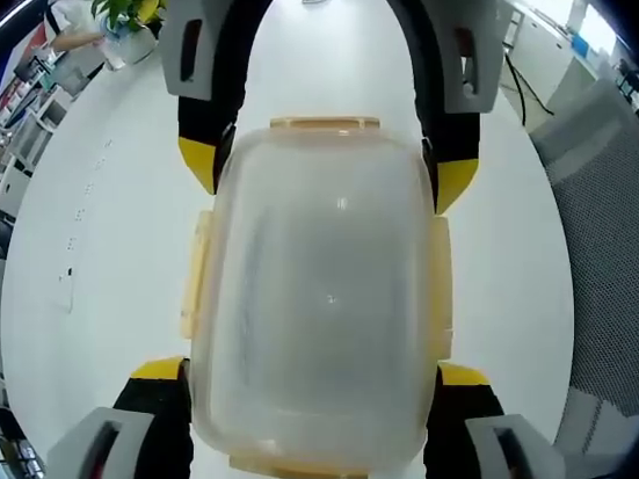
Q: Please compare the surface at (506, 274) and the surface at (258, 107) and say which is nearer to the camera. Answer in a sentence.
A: Between the surface at (506, 274) and the surface at (258, 107), the one closer to the camera is the surface at (506, 274).
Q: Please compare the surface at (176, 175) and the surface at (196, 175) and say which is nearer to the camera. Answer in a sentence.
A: Between the surface at (176, 175) and the surface at (196, 175), the one closer to the camera is the surface at (196, 175).
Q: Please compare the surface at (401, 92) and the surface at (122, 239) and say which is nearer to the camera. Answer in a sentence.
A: Between the surface at (401, 92) and the surface at (122, 239), the one closer to the camera is the surface at (122, 239).
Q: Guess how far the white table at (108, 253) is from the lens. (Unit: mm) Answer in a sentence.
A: In camera coordinates, the white table at (108, 253) has a depth of 196 millimetres.
